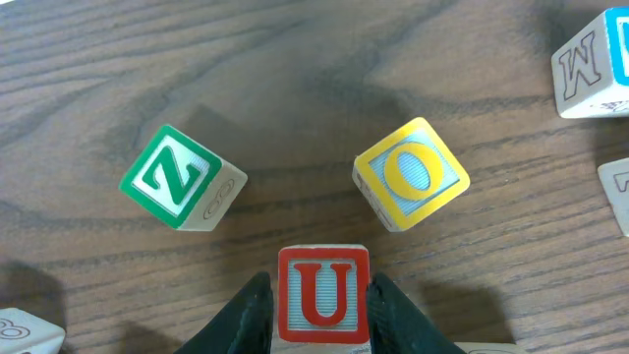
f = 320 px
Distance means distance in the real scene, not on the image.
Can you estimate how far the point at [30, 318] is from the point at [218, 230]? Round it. About 9 cm.
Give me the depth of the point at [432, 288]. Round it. It's about 13 cm away.
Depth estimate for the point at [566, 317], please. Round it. The point at [566, 317] sits about 12 cm away.
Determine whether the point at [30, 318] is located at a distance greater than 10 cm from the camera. Yes.
